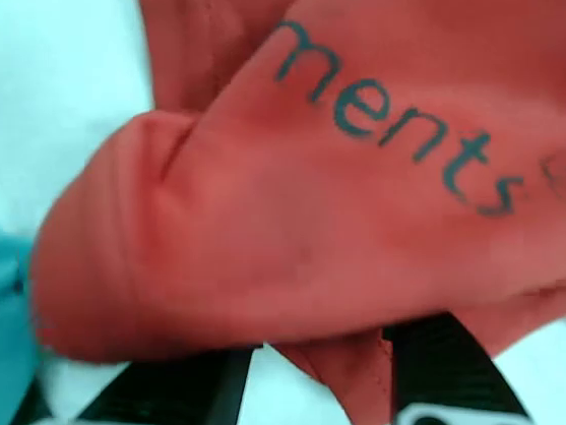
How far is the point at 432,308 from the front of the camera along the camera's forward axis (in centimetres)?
11.7

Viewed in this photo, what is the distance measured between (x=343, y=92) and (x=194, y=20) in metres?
0.042

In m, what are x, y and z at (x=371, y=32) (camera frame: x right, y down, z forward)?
(0.022, -0.044, 0.114)

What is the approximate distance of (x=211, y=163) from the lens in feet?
0.377

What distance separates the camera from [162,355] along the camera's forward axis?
0.106 metres

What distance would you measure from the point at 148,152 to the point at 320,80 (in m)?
0.046

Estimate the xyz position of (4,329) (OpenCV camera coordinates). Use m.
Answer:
(-0.071, 0.030, 0.119)

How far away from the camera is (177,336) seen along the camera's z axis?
4.22 inches

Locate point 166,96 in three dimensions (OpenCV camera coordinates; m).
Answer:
(-0.031, -0.031, 0.123)

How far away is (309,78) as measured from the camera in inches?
4.56

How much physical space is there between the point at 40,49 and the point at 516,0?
123mm

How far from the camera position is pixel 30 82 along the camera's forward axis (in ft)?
0.408

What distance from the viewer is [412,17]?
11.4 cm

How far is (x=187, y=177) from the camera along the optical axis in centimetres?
11.4

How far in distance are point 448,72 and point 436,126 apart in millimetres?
14

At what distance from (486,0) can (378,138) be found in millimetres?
43

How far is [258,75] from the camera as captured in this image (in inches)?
4.52

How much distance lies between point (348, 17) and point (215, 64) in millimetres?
36
